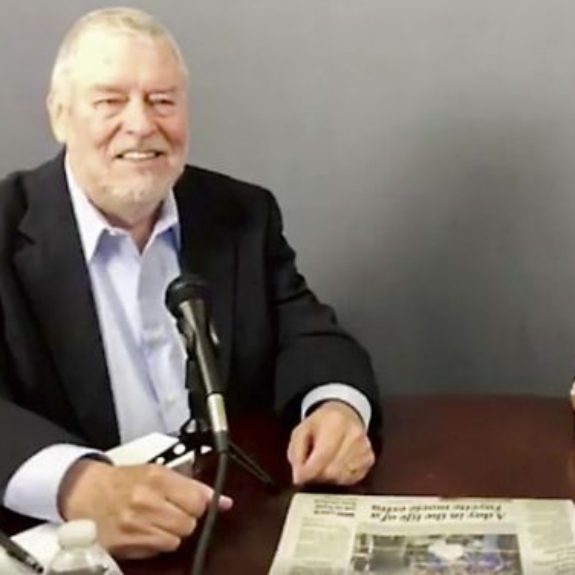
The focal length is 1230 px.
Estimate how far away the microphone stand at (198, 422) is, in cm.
164.7
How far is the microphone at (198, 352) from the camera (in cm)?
137.4
